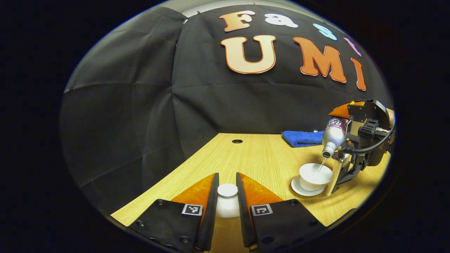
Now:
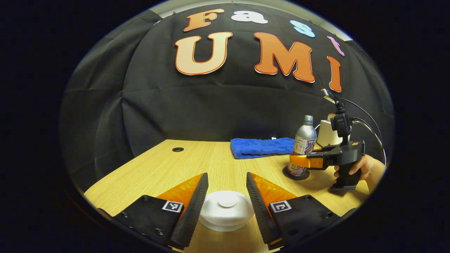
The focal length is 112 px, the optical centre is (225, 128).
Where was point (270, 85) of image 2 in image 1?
[313, 85]
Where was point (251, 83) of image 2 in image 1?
[298, 82]
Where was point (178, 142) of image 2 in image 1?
[233, 135]
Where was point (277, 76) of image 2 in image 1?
[318, 76]
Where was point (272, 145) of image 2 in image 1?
[317, 136]
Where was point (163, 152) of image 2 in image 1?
[224, 144]
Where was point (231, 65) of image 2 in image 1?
[279, 66]
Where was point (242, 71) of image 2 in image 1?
[290, 71]
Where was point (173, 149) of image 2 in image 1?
[232, 141]
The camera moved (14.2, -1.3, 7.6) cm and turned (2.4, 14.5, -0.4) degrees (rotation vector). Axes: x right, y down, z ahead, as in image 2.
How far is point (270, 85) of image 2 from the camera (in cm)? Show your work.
In image 1: (313, 85)
Lens distortion: too large to triangulate
Depth by eye ~ 48.1 cm
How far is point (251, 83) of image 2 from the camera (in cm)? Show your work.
In image 1: (298, 82)
Lens distortion: too large to triangulate
Depth by eye ~ 48.8 cm
